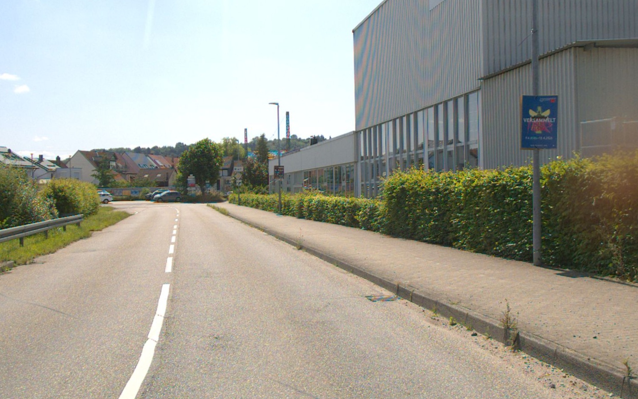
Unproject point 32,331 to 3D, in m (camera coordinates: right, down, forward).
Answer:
(-3.33, 1.46, 8.40)

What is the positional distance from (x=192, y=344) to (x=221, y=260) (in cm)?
924

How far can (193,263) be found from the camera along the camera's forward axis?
15.8 metres

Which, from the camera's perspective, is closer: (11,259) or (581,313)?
(581,313)

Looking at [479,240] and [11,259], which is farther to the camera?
[11,259]

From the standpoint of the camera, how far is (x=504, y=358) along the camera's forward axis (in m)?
6.92

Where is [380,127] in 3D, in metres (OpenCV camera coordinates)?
(2.86, -3.18, 33.38)

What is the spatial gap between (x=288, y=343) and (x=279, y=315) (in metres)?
1.86

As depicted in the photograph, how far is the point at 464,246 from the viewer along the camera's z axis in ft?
52.7

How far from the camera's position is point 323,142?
149 feet

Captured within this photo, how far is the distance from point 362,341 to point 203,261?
370 inches

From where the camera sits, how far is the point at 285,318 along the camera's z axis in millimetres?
8816

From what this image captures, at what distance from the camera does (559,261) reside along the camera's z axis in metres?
12.1

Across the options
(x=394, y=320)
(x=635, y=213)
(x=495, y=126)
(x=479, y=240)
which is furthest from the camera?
(x=495, y=126)

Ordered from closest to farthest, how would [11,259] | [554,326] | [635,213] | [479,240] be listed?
[554,326]
[635,213]
[479,240]
[11,259]

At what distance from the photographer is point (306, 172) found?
5263cm

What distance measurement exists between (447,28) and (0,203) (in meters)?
16.0

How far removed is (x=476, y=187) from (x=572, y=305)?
7.13 meters

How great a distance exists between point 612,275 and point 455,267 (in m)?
2.86

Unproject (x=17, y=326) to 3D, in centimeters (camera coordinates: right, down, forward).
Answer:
(-360, 144, 862)

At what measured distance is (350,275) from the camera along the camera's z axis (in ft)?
44.4

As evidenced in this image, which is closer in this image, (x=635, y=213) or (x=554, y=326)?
(x=554, y=326)

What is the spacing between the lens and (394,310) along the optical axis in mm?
9640
